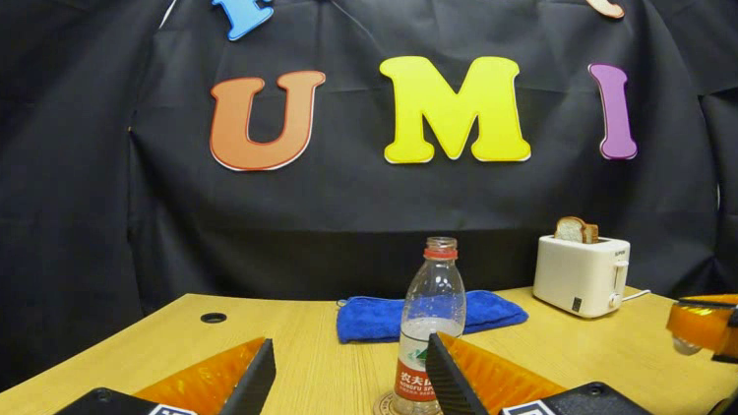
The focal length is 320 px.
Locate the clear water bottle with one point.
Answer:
(429, 322)

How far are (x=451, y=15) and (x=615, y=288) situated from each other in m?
0.81

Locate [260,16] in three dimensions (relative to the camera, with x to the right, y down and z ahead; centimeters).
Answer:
(-30.3, -62.3, 69.3)

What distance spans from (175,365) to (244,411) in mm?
348

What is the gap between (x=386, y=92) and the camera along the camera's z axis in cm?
65.7

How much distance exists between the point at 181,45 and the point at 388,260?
88.0 cm

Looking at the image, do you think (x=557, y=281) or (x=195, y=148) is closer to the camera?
(x=557, y=281)

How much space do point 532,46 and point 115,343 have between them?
3.757ft

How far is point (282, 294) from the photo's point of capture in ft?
2.18

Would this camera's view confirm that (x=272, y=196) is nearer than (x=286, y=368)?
No

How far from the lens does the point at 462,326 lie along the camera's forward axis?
25.4 centimetres

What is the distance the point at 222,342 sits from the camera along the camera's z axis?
0.41 meters

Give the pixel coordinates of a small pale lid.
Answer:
[679,345]

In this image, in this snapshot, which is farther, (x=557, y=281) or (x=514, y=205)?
(x=514, y=205)

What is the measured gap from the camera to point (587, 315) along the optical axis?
0.44m

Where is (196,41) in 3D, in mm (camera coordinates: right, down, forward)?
(-493, -549, 680)

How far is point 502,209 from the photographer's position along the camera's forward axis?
63.6cm

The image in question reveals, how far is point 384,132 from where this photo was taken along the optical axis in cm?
65.4

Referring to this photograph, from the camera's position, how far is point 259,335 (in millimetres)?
450
